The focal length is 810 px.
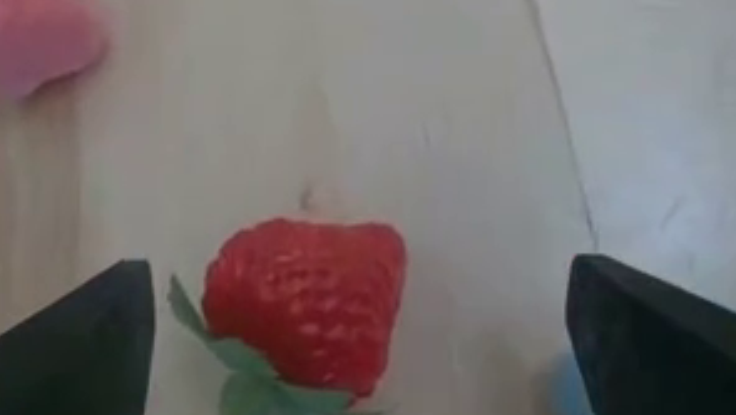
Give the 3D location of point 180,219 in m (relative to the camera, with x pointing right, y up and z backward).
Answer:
(-0.036, -0.002, -0.154)

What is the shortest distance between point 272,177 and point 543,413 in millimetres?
64

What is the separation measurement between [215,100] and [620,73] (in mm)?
77

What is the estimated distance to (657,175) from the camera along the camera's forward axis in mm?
150

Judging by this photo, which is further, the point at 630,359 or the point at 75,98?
the point at 75,98

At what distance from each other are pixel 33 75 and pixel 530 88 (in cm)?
9.6

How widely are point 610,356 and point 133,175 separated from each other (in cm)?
9.7

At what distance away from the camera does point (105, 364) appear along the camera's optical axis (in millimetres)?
84

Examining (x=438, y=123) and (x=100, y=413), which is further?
(x=438, y=123)

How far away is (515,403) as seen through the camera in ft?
0.471

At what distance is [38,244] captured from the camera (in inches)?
6.12

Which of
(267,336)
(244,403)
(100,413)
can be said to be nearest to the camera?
(100,413)

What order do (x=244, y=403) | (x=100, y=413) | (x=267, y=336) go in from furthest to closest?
(x=244, y=403) → (x=267, y=336) → (x=100, y=413)

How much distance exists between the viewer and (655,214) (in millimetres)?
148

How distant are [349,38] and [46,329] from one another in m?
0.096

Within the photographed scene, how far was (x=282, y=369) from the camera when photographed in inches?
4.86

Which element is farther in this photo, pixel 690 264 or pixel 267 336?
pixel 690 264

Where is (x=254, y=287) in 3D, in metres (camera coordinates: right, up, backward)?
(-0.018, -0.012, -0.124)

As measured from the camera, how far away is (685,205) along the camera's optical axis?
148 millimetres

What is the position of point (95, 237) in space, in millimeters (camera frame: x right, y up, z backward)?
(-53, -6, -155)

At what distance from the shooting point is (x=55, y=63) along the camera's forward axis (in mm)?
152

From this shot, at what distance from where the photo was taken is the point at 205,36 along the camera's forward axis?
0.162 metres
